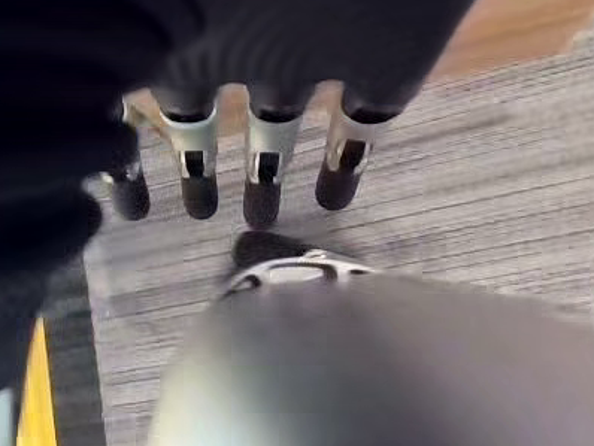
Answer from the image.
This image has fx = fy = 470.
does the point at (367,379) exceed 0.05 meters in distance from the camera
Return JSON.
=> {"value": true}
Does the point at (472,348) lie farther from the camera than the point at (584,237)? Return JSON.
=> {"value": false}
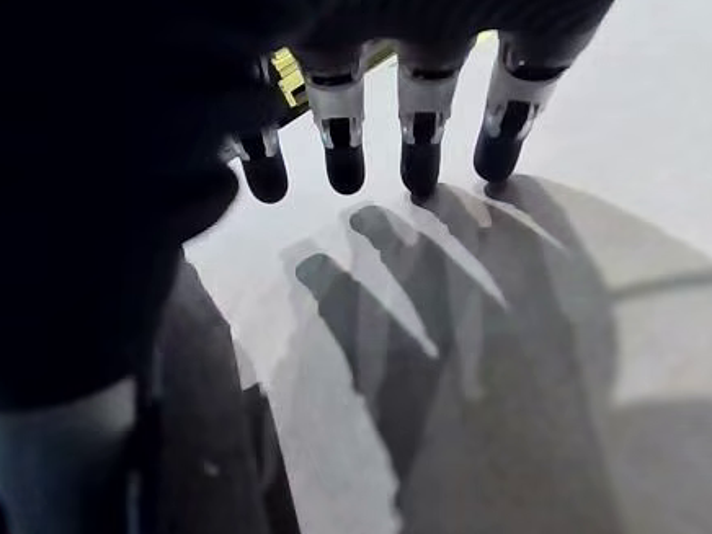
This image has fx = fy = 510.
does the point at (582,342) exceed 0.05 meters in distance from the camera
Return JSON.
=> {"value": true}
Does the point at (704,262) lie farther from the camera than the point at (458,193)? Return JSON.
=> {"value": false}
